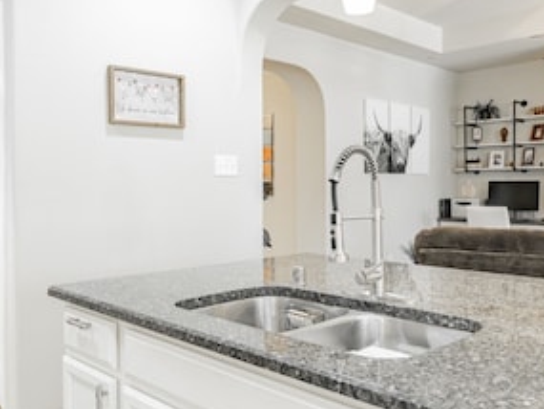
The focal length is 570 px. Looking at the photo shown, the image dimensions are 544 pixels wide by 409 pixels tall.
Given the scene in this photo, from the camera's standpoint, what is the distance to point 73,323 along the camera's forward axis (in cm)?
177

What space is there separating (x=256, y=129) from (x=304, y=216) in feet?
5.79

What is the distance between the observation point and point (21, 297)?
274 cm

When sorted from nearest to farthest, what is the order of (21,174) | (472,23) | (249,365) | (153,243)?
(249,365), (21,174), (153,243), (472,23)

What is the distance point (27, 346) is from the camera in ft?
9.16

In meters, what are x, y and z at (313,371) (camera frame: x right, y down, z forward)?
(0.08, 0.30, 1.02)

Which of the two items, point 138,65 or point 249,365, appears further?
point 138,65

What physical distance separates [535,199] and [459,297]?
5367mm

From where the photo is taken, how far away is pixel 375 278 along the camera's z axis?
1729 mm

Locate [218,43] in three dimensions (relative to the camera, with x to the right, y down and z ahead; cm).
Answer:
(-33, -100, 352)

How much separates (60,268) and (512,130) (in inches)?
213

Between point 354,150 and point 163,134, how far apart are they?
175 centimetres

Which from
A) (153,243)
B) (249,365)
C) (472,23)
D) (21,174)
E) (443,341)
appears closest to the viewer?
(249,365)

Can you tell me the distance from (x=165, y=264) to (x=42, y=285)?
0.69 metres

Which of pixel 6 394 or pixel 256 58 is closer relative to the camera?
pixel 6 394

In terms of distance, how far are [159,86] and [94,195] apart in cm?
72

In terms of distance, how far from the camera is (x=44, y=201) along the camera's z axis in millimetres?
2790

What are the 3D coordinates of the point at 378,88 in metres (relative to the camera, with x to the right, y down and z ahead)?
(1.09, -1.17, 5.71)

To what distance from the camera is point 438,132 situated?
6645mm

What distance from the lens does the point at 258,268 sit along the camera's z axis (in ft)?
7.27

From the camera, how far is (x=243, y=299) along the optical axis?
1.83 m

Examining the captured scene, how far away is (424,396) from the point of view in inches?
34.9

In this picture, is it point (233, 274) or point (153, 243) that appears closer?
point (233, 274)
